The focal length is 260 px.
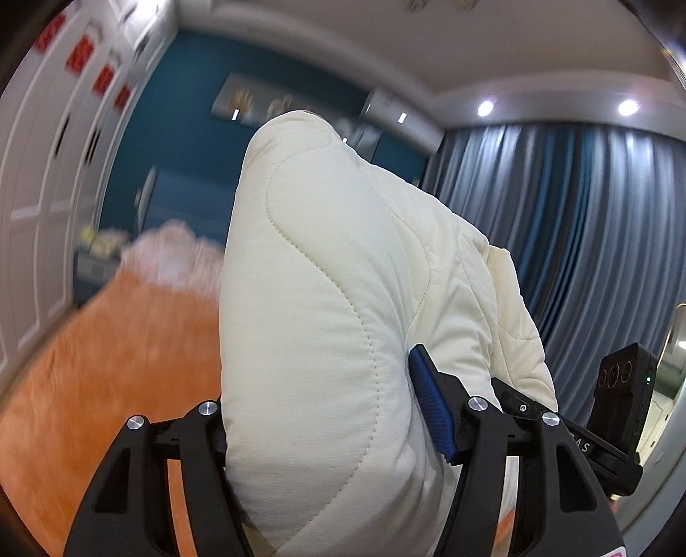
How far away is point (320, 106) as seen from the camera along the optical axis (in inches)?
70.16

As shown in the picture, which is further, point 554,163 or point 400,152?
point 400,152

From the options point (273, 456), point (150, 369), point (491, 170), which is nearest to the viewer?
point (273, 456)

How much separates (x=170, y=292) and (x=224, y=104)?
1.411m

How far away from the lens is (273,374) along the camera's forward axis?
0.075m

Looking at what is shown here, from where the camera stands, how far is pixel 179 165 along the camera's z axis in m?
1.454

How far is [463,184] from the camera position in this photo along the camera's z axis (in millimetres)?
2030

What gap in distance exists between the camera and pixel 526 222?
1536 millimetres

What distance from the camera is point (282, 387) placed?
0.073 metres

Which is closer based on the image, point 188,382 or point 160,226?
point 188,382

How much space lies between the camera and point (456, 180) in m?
2.097

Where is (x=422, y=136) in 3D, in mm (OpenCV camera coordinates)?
(746, -1456, 2161)

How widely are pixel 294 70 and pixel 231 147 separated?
2.809ft

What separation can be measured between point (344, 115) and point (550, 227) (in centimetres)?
182.9

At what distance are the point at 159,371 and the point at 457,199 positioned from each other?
2.351 meters

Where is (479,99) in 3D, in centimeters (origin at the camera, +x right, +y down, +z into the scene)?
(111.4, -156.5, 156.1)

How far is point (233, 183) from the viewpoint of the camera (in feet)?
5.421

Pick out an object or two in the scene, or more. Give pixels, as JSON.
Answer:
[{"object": "orange bed", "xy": [107, 364]}, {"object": "cream padded jacket", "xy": [343, 278]}]
